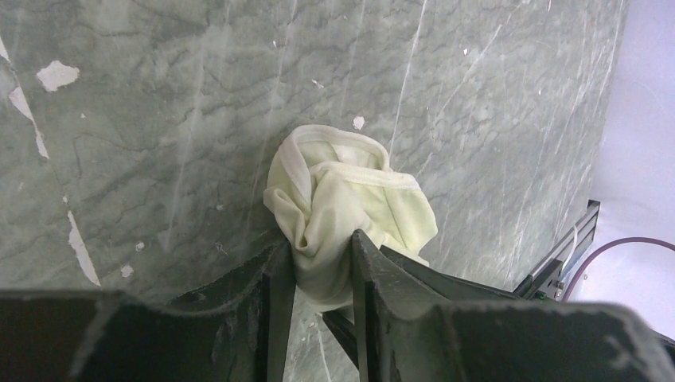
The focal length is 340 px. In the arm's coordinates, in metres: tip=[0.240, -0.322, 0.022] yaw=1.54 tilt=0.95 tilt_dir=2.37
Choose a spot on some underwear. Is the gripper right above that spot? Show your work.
Underwear: pixel (350, 199)
Spot straight below the gripper: (306, 226)
Gap right in the picture ≈ 0.007 m
Gap up in the picture ≈ 0.016 m
Picture right, in the arm's axes = (cos(yaw), sin(yaw)) = (cos(1.54), sin(1.54)) = (0.031, 1.000)
Picture up, in the arm's axes = (-sin(yaw), cos(yaw)) = (-1.000, 0.031)
Move = gap right * picture right + gap up * picture up = 0.007 * (0.031, 1.000) + 0.016 * (-1.000, 0.031) = (-0.016, 0.007) m
New position = tip + move = (0.240, -0.322) + (-0.016, 0.007) = (0.224, -0.315) m
Length of the move = sqrt((-0.016)^2 + 0.007^2) = 0.017 m
Lined up (within 0.02 m)? 0.017 < 0.02, so yes
